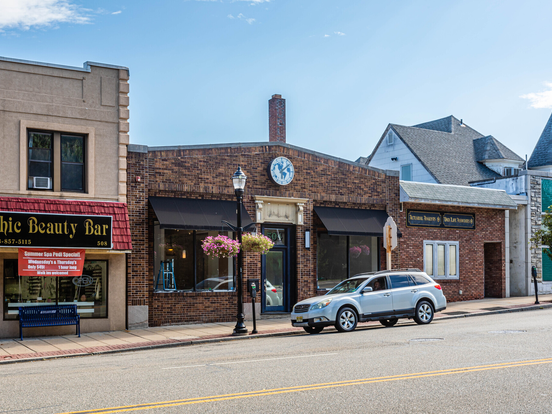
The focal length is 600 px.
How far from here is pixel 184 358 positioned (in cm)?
1202

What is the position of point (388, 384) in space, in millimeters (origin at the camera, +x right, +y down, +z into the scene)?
(1570, 2469, 8306)

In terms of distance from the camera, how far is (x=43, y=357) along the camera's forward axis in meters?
13.2

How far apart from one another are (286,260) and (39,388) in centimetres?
1293

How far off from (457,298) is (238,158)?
37.2 ft

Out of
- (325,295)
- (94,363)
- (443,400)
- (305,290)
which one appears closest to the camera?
(443,400)

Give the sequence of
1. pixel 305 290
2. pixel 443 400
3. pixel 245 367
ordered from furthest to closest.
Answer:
pixel 305 290
pixel 245 367
pixel 443 400

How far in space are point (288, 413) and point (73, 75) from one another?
13.5 meters

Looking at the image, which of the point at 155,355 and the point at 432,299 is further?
the point at 432,299

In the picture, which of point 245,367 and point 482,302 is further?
point 482,302

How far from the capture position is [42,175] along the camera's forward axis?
1668 cm

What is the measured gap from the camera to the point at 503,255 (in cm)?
2603

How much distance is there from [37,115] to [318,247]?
34.3 ft

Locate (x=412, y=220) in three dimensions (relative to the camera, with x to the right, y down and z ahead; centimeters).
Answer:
(543, 56, 2373)

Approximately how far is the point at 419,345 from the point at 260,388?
5174mm

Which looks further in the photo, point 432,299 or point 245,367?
point 432,299

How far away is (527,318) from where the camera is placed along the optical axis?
58.0 ft

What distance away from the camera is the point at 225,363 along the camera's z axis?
10807mm

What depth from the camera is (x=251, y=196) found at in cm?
2021

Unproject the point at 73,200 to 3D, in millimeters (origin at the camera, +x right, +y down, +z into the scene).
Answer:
(-5650, -169, 16578)

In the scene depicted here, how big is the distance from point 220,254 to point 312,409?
1163 centimetres

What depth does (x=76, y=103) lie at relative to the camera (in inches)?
676

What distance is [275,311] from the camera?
68.3 ft
